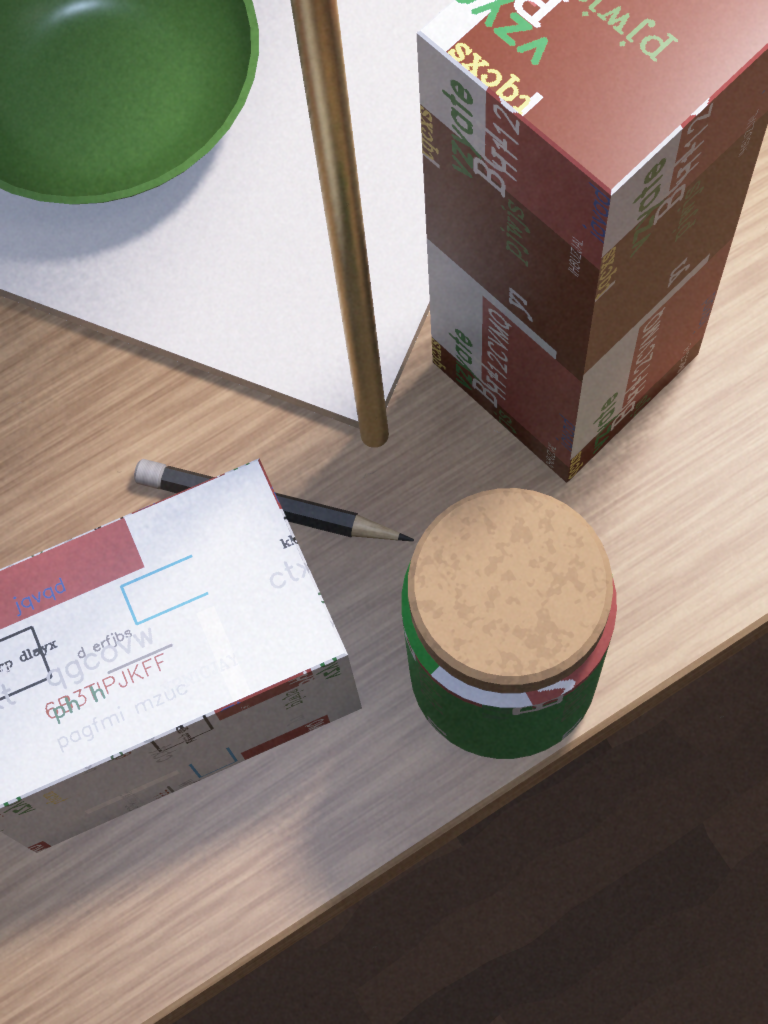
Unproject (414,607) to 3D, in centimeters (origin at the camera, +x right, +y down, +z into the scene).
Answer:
(0.9, 2.7, 50.0)

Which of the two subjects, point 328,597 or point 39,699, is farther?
point 328,597

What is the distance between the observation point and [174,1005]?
1.869 feet

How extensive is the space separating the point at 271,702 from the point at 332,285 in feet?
0.569

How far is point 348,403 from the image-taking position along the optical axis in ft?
2.051

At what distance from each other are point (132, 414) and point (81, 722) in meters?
0.149

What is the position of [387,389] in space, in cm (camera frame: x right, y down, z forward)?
(0.1, -4.3, 62.6)

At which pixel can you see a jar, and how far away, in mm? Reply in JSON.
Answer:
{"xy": [507, 621], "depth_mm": 497}

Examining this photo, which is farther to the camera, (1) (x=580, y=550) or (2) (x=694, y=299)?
(2) (x=694, y=299)

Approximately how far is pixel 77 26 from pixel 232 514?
0.787 ft

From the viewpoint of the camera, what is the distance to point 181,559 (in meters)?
0.538

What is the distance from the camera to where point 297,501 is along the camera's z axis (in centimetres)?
61.3

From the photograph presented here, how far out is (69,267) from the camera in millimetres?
647

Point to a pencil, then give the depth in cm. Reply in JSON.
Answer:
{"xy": [290, 504], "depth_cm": 61.3}

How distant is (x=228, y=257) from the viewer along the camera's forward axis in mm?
646

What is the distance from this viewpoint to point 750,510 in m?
0.613

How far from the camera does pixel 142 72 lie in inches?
26.29

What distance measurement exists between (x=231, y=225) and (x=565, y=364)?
17.2 cm

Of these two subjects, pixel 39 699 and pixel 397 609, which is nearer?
pixel 39 699
